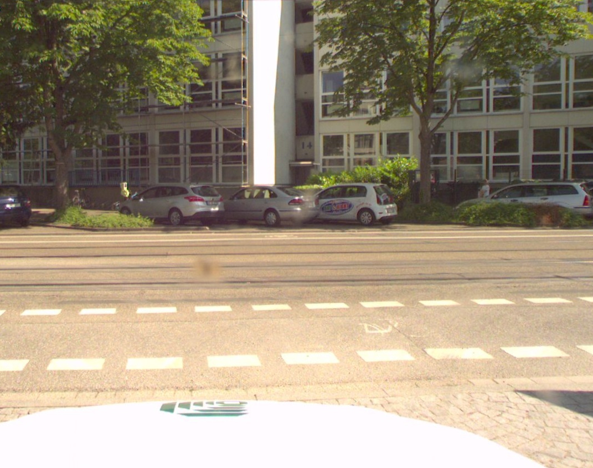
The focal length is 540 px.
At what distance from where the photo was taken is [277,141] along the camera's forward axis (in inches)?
1177

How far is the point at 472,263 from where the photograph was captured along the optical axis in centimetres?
1058

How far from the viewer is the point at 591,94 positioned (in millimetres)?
32341

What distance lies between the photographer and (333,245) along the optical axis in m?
12.9

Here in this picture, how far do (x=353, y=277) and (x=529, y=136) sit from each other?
1023 inches

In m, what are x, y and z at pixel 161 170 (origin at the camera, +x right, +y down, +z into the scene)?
(-7.32, -3.35, 27.63)

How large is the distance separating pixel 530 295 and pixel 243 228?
1100 cm

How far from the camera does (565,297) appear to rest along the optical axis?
7.78m

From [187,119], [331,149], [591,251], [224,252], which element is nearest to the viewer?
[224,252]

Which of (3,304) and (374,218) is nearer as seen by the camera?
(3,304)

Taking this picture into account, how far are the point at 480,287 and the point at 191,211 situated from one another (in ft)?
36.1

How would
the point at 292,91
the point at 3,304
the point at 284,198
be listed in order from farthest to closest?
1. the point at 292,91
2. the point at 284,198
3. the point at 3,304

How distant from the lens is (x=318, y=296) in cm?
749

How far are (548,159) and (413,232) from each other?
1777cm

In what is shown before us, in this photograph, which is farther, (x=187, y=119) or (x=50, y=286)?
(x=187, y=119)

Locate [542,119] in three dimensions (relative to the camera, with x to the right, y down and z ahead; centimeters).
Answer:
(1258, -613, 3119)

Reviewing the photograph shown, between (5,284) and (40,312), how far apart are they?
186cm

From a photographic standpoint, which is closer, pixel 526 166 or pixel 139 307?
pixel 139 307

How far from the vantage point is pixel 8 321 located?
578 cm

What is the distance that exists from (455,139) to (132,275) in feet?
88.9

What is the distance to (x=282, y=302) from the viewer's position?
7094mm

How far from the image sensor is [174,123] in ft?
88.5

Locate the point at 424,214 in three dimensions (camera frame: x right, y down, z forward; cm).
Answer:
(437, -76, 2084)
